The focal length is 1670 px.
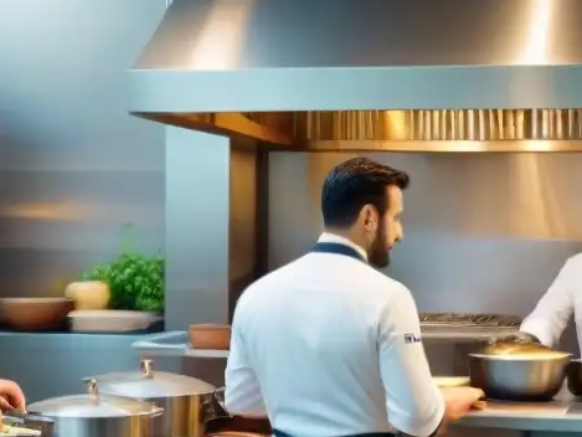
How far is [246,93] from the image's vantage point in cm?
490

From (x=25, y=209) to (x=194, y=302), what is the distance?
1438 mm

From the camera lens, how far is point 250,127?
5.96 meters

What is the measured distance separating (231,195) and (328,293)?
206cm

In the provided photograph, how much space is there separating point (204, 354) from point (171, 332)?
56 cm

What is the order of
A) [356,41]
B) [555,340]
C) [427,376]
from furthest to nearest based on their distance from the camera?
[555,340] → [356,41] → [427,376]

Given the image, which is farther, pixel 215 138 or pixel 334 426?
pixel 215 138

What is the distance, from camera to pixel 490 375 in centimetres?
503

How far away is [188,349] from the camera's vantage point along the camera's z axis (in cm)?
557

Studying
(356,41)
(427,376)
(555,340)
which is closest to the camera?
(427,376)

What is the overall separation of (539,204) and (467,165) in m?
0.32

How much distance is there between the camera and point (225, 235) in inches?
238

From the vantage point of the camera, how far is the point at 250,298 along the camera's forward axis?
13.9ft

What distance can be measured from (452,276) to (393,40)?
1849mm

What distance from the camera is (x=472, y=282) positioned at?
22.3ft

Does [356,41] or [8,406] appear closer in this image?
[8,406]

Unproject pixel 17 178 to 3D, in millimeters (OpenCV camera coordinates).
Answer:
(-1189, -176, 7219)

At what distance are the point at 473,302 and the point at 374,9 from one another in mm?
1822

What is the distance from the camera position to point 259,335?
4176 mm

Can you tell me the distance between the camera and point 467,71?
15.9 feet

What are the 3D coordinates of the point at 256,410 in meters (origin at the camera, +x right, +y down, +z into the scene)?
(-0.09, 0.50, 4.37)

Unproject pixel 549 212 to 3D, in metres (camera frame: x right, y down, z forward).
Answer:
(1.03, -0.02, 6.76)

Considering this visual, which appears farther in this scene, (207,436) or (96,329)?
(96,329)
